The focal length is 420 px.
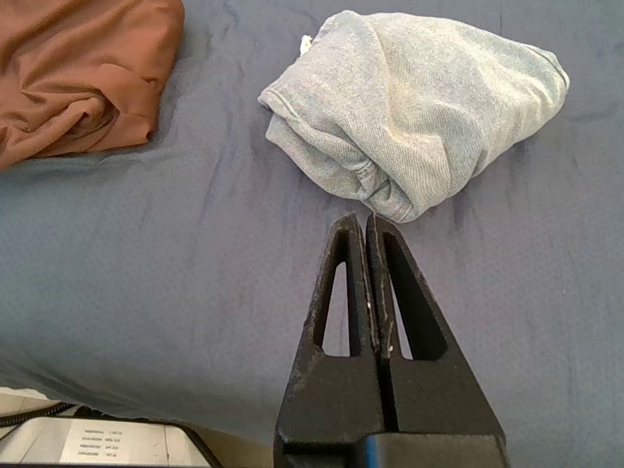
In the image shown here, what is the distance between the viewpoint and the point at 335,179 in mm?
365

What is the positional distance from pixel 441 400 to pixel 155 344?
0.33 meters

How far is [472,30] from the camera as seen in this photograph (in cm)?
36.1

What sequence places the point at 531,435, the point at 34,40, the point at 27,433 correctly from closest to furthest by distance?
the point at 531,435
the point at 34,40
the point at 27,433

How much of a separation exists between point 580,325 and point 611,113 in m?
0.23

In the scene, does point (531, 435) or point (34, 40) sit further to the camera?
point (34, 40)

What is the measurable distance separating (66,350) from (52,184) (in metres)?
0.16

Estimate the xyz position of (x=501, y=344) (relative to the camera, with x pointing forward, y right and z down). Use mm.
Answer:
(327, 152, 89)

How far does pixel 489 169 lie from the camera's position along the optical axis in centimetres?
39.1

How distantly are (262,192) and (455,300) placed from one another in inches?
7.61

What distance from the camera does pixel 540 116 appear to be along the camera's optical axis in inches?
14.55

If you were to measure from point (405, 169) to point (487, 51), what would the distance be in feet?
0.43

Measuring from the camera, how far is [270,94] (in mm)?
362

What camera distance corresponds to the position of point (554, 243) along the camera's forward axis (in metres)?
0.36

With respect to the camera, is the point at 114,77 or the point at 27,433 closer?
the point at 114,77

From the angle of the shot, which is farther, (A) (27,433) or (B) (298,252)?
(A) (27,433)

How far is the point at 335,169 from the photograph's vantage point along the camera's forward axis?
1.185 feet

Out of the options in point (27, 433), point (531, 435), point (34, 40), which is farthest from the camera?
point (27, 433)

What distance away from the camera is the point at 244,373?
343 millimetres

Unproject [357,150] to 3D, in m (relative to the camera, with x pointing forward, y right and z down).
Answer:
(0.340, 0.037, -0.068)

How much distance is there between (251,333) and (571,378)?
258 mm

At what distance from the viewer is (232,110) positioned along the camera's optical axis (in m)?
0.43

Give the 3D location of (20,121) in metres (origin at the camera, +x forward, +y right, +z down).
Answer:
(0.420, -0.288, -0.111)
